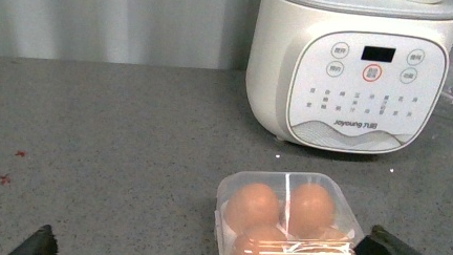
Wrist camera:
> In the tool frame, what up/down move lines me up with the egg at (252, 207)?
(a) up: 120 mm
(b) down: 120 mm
(b) down: 120 mm
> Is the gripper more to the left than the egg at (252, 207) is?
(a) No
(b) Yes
(b) Yes
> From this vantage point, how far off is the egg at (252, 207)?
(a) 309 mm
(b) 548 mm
(a) 309 mm
